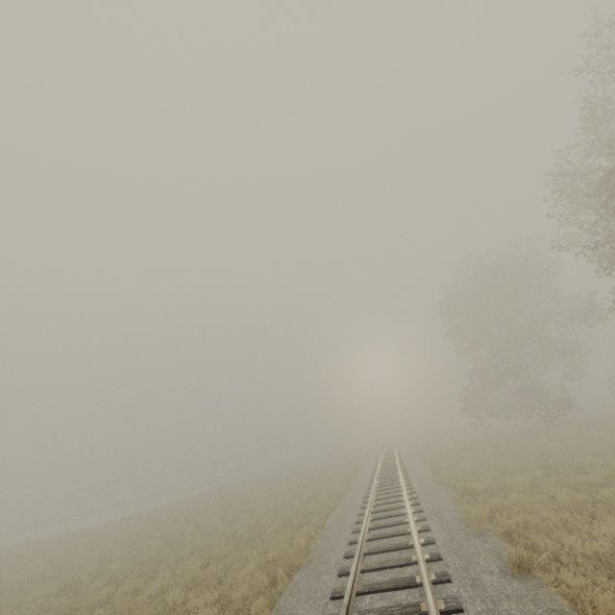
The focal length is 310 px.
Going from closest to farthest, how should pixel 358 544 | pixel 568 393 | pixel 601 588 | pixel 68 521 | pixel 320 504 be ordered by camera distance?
pixel 601 588 < pixel 358 544 < pixel 320 504 < pixel 568 393 < pixel 68 521

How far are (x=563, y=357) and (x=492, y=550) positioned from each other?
1094 inches

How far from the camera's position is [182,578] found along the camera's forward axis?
10148 mm

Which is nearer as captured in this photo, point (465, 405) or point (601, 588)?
point (601, 588)

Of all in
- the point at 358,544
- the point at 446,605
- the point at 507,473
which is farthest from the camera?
the point at 507,473

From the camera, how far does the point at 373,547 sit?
8.62 m

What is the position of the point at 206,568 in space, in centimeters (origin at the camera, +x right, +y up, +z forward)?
(-401, -1031, 1215)

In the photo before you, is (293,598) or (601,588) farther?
(293,598)

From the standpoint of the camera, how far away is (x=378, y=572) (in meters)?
7.20

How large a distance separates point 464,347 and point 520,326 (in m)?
5.18

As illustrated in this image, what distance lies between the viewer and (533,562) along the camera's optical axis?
6.17m

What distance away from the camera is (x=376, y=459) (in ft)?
106

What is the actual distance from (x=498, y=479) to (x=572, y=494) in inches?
143

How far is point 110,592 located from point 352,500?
1081cm

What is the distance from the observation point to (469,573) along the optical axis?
21.1 ft

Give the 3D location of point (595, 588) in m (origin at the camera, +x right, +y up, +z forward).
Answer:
(5.48, -5.36, 5.86)

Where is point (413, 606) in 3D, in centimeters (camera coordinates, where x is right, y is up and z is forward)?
(189, -532, 547)

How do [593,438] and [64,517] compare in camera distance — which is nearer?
[593,438]

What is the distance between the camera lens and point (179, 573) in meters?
11.9

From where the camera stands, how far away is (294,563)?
9711mm

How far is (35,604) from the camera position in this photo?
11.2 m
